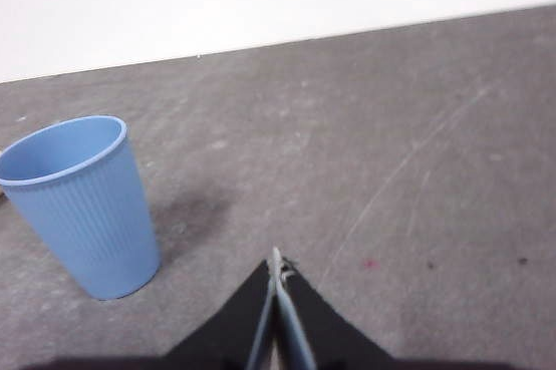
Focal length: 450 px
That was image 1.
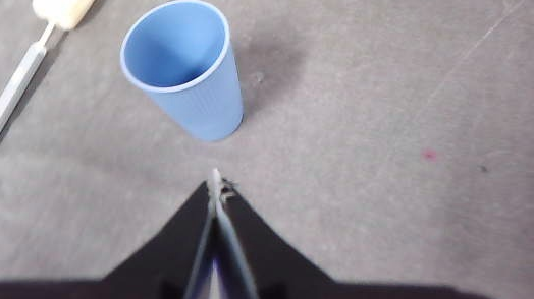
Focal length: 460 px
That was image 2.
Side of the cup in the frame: left.
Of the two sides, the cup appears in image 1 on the left.
